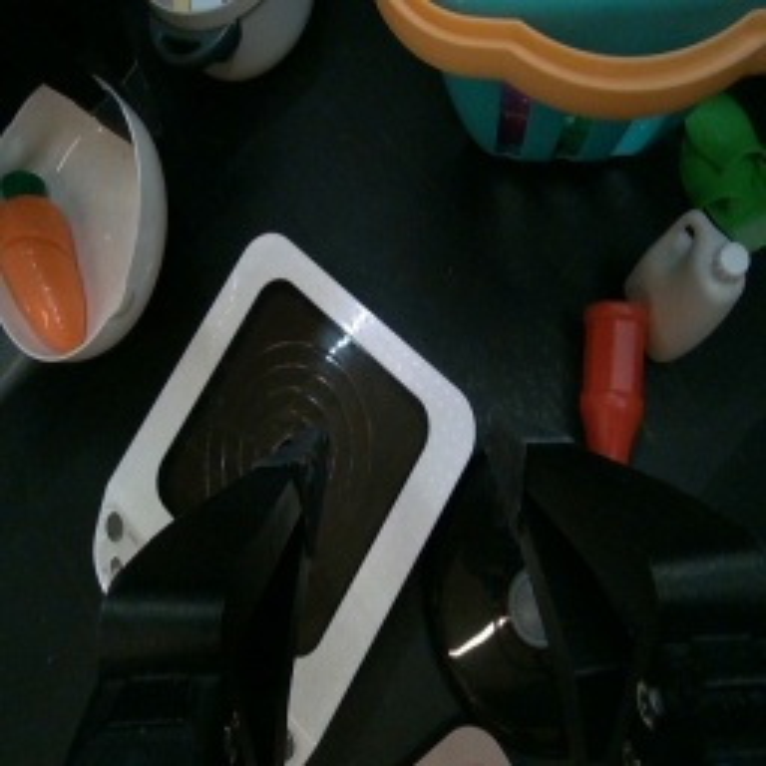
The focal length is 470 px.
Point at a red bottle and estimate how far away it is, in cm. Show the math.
Pixel: (614, 375)
Edge pixels: (585, 379), (641, 382)
Size in pixels = sqrt((641 - 585)^2 + (382 - 379)^2) = 56 px
True size ≈ 2.7 cm
Distance = focal length * true size / size in pixels = 470 * 2.7 / 56 = 22.7 cm
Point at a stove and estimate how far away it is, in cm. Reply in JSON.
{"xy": [300, 405], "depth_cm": 25.5}
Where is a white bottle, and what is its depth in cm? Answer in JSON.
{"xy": [695, 276], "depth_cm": 20.9}
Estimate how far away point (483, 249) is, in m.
0.291
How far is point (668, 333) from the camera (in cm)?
23.5
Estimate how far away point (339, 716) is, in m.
0.247
